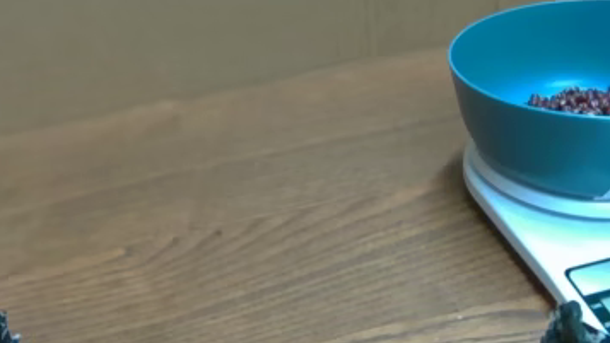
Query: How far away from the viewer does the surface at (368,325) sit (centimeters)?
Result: about 30.9cm
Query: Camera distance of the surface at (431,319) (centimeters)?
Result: about 30.7cm
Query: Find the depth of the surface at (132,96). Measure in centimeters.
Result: about 60.4cm
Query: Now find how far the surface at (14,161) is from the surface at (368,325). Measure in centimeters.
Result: about 40.9cm
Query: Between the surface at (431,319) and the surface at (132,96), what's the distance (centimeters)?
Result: about 42.6cm
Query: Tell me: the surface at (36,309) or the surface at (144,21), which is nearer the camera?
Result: the surface at (36,309)
